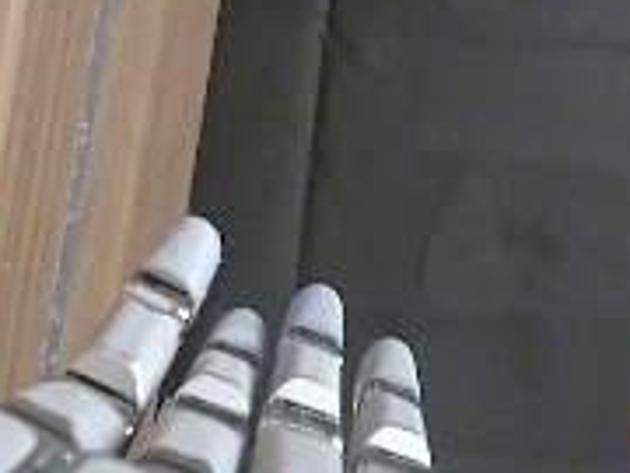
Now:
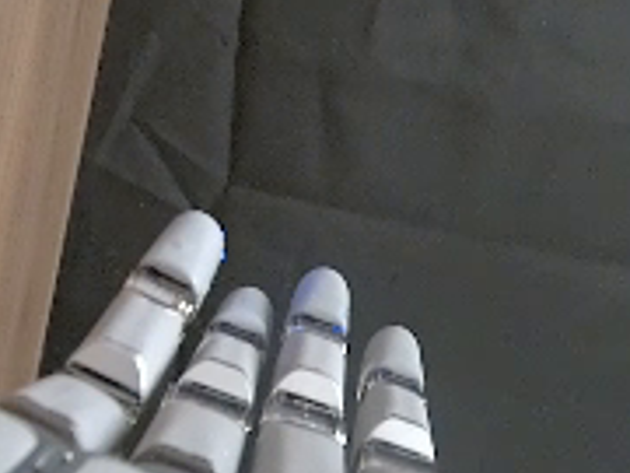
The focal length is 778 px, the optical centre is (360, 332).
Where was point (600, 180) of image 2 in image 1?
out of view
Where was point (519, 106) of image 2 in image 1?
[580, 326]
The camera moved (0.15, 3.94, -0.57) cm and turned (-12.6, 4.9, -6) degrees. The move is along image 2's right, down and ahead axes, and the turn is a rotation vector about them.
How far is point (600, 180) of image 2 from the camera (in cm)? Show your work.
In image 1: out of view, so can't triangulate
Depth by eye ≈ 60.4 cm
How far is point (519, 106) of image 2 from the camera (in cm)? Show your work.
In image 1: (580, 326)
Lens distortion: small, but non-square pixels can throw off triangulation
Depth by eye ≈ 58.1 cm
